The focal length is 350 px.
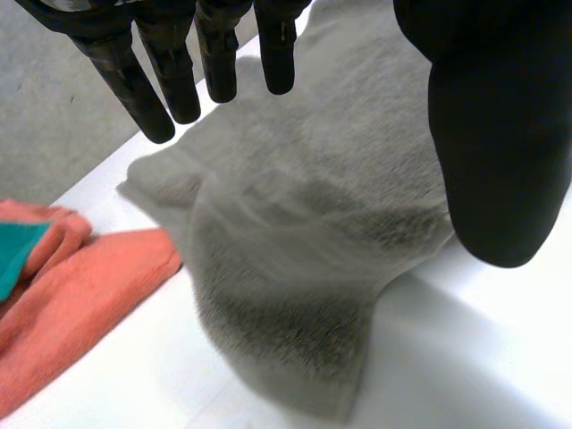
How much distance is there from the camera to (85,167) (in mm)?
589

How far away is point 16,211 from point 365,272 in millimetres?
413

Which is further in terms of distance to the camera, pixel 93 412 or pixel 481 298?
pixel 93 412

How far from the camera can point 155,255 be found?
0.272 meters

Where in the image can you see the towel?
(304, 223)

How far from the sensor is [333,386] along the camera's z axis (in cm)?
15.0

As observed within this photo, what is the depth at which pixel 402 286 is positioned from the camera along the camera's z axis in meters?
0.168

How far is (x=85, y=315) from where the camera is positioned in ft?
0.830

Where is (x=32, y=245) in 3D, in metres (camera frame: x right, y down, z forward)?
(-0.247, 0.027, 0.337)

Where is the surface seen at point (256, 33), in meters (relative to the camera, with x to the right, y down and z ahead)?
(-0.059, -0.353, 0.668)

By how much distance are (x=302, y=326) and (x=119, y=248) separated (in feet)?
0.711

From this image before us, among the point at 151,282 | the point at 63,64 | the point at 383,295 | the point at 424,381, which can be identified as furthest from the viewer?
the point at 63,64

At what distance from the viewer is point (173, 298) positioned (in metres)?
0.236

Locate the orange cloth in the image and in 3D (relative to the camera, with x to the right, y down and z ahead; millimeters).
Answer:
(81, 304), at (-161, 68, 273)

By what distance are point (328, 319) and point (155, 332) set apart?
12.0 cm

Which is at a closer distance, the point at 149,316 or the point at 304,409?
the point at 304,409

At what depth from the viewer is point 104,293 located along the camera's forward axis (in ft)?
0.871

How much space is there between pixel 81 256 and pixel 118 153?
0.302m

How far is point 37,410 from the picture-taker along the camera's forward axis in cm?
23.1
